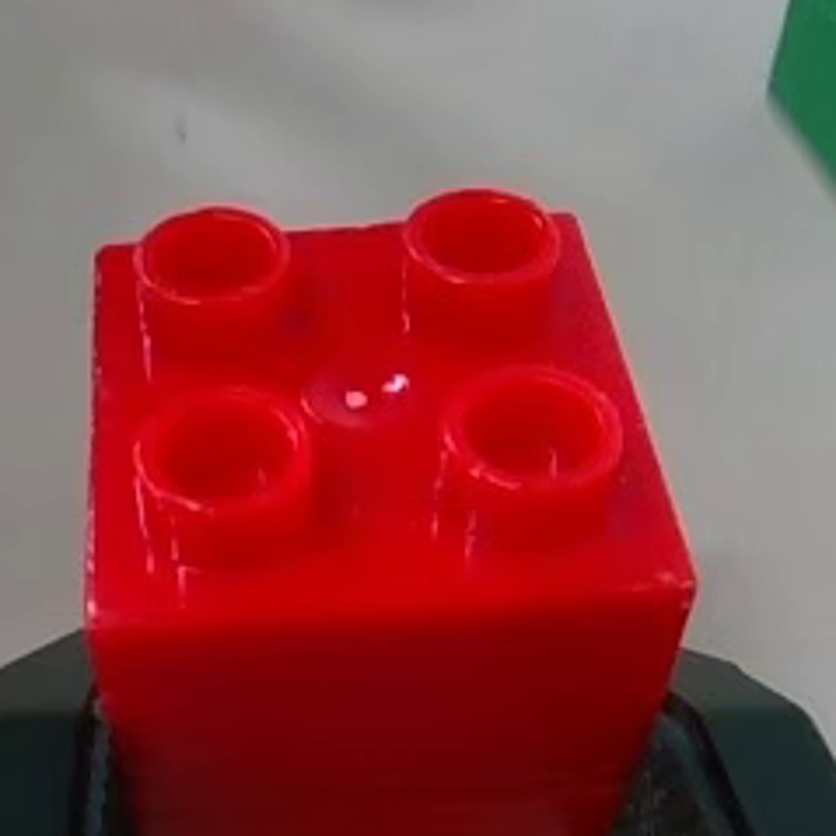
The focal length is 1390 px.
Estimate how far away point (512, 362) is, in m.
0.079
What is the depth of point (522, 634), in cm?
7.1
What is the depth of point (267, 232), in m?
0.082
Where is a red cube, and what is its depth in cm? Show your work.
Position in the image: (393, 568)
Opposite edges: (88, 584), (681, 541)
Size in the image = sqrt((681 - 88)**2 + (584 - 541)**2) = 595 px
Physical size ~ 3.1 cm
Depth = focal length * physical size / size in the image = 1390 * 3.1 / 595 = 7.2 cm
